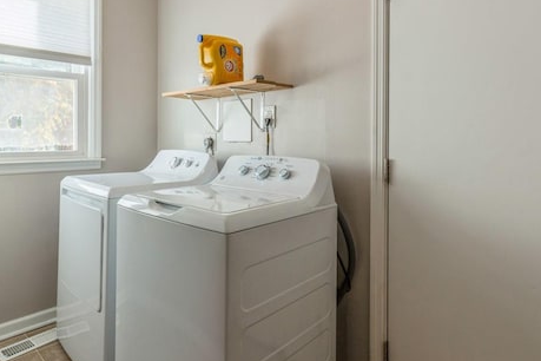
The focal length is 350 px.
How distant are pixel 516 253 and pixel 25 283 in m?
2.54

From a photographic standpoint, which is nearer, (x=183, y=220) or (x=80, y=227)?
(x=183, y=220)

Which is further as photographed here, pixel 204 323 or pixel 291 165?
pixel 291 165

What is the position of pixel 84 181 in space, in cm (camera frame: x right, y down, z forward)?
(-97, 0, 173)

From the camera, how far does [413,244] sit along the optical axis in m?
1.50

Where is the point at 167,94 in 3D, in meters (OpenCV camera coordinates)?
(-0.65, -0.54, 2.09)

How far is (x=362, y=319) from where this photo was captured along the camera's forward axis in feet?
5.49

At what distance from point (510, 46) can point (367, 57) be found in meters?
0.51

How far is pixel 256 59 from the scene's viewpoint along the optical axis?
1962 mm

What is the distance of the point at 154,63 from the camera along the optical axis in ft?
8.66

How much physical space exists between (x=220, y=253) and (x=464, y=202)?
93cm

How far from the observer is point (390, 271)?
5.16 feet

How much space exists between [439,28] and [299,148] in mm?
794

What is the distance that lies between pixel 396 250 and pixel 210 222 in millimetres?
876

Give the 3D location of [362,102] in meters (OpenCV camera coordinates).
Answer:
(0.41, -0.36, 1.58)

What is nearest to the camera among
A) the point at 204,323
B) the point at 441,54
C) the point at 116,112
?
the point at 204,323

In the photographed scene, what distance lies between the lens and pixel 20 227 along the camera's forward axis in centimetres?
205

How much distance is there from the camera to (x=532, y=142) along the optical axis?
1216mm

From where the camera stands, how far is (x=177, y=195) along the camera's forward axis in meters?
1.36

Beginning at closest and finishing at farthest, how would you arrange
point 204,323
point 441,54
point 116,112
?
point 204,323
point 441,54
point 116,112

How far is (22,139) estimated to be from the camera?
2.02m

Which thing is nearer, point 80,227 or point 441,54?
point 441,54

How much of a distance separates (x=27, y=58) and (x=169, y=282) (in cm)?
179
